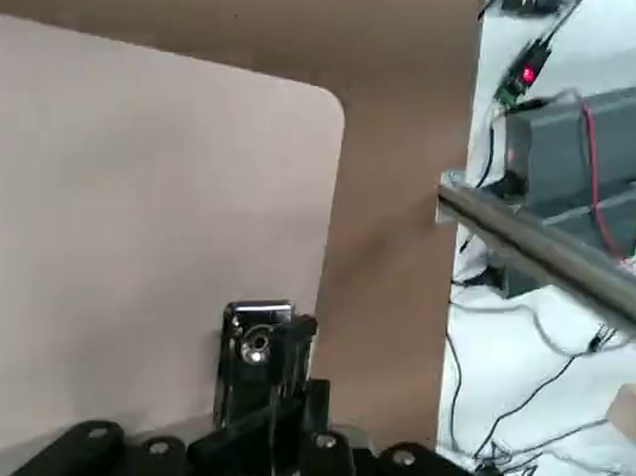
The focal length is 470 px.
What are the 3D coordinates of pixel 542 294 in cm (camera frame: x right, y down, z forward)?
(38.0, 9.7, 78.1)

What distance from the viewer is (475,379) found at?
81.3 centimetres

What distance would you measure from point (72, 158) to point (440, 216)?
1.938 ft

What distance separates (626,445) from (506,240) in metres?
0.91

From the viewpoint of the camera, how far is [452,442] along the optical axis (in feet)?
2.83

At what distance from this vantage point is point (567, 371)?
0.88 meters

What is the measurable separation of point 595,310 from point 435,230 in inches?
11.84

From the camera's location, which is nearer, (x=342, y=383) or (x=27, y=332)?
(x=27, y=332)

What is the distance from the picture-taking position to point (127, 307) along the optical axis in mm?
125

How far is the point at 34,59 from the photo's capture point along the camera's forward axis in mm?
110

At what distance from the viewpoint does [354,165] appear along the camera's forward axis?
0.59m

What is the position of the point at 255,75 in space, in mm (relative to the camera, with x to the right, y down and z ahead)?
(-18, -46, 135)

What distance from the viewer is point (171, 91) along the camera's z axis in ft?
0.40

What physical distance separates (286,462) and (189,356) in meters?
0.04

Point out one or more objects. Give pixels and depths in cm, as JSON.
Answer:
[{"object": "metal clip", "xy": [253, 336], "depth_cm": 13.0}]

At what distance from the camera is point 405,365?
746 mm

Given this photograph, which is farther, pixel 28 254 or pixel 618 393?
pixel 618 393

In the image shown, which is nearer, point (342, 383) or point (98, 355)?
point (98, 355)
